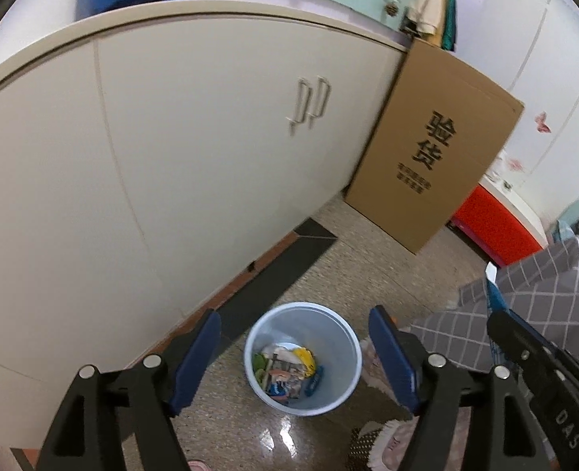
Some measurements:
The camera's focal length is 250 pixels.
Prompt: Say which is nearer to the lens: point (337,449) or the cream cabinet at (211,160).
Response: The cream cabinet at (211,160).

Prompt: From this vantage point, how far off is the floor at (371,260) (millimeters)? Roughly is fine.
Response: 972 millimetres.

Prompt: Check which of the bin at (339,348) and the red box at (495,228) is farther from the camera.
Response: The red box.

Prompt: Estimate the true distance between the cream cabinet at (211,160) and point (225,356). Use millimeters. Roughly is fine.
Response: 561 millimetres.

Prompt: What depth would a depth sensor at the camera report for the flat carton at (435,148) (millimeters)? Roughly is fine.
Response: 737 millimetres.

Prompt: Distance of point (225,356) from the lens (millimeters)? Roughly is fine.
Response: 654 millimetres.

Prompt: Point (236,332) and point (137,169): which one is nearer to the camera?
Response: Point (137,169).

